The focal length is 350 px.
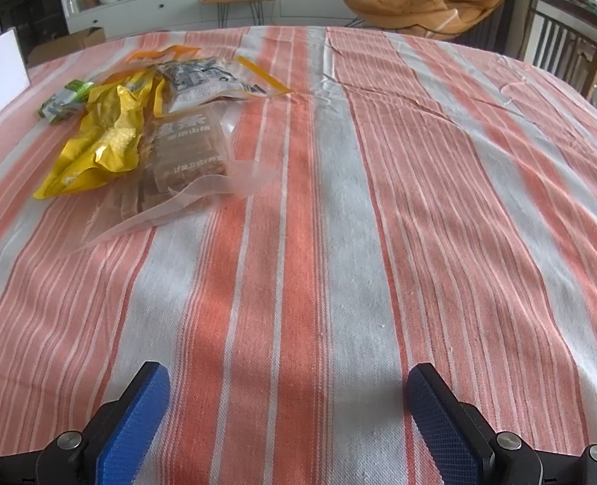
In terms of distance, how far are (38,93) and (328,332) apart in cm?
46.2

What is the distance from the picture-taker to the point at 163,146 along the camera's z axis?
175 millimetres

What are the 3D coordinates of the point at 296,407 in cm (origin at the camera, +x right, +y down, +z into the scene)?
(0.0, 5.2, 10.3)

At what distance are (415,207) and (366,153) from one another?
5.0 cm

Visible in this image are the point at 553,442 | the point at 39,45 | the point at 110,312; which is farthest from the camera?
the point at 39,45

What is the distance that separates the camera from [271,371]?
0.11 metres

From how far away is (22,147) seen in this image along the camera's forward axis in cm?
23.3

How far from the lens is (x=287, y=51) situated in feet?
1.10

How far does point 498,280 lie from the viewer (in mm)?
139

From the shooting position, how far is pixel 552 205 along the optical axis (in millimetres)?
178

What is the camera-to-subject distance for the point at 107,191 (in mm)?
179

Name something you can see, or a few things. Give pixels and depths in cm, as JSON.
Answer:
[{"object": "yellow bag", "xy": [101, 147], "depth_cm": 16.8}, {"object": "printed pouch", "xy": [204, 78], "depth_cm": 23.1}]

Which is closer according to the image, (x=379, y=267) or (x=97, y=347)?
(x=97, y=347)

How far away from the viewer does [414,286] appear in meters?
0.14

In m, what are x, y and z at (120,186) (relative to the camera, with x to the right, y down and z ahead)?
(-0.100, -0.034, 0.180)

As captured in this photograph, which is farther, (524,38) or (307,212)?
(524,38)

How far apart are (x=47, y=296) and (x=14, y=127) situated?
0.28 metres

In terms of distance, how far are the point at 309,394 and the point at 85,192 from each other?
170 mm
